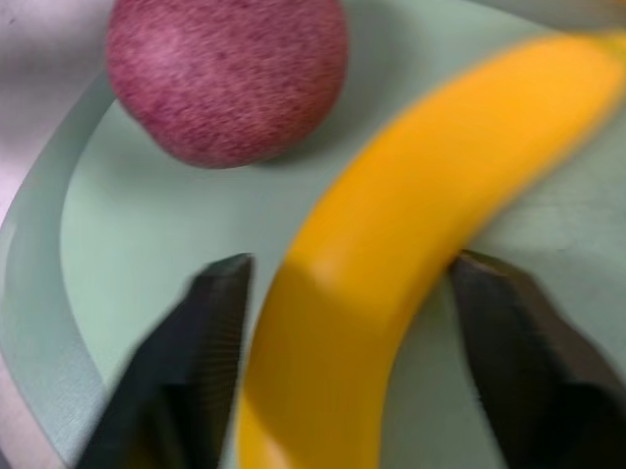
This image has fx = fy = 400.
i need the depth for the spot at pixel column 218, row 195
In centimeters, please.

13.4 centimeters

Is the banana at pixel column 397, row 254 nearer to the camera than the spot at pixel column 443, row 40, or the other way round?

The banana at pixel column 397, row 254

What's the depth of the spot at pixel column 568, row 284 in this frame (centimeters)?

9.9 centimeters

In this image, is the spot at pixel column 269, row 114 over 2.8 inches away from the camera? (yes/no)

Yes

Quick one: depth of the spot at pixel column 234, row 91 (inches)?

3.7 inches

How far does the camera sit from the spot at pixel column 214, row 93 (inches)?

3.7 inches

